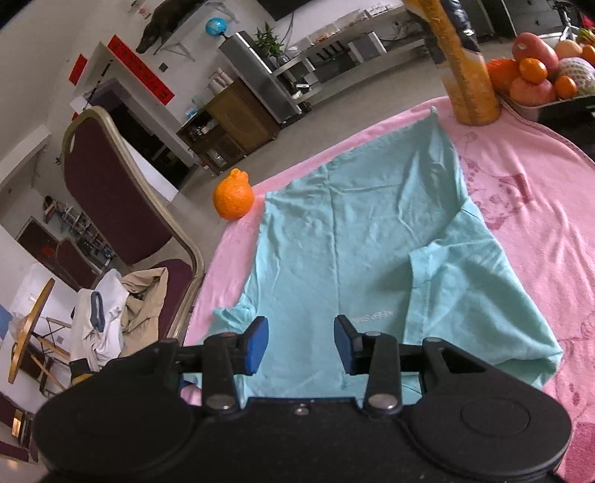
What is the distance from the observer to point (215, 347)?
3.27 inches

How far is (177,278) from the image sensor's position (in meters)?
0.565

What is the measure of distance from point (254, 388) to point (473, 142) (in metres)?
0.457

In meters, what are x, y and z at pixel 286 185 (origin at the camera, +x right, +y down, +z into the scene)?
(-0.038, -0.157, 0.596)

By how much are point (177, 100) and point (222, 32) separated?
3.071ft

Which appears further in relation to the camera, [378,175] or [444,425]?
[378,175]

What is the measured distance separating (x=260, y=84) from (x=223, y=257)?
2.035 meters

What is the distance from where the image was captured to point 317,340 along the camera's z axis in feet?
0.979

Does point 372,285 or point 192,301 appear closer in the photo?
point 372,285

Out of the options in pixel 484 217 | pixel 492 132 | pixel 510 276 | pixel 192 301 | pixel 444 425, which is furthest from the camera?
pixel 192 301

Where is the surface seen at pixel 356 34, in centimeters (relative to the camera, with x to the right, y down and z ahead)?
(40.8, -173.2, 160.7)

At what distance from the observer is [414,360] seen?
0.282ft

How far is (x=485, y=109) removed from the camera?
31.8 cm

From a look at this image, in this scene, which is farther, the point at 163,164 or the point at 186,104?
the point at 163,164

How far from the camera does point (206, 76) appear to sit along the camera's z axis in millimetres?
2087

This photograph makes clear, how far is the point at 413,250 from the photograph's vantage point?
0.282 metres

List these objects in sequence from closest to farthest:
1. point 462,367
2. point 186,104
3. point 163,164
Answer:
point 462,367 < point 186,104 < point 163,164

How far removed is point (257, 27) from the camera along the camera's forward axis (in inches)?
67.13

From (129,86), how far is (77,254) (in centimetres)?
212.5

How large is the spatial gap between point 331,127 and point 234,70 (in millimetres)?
1137

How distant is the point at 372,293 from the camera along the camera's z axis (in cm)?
29.5

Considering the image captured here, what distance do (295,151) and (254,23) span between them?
1.292 metres

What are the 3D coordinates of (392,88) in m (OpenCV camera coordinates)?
(0.614, -1.165, 1.593)
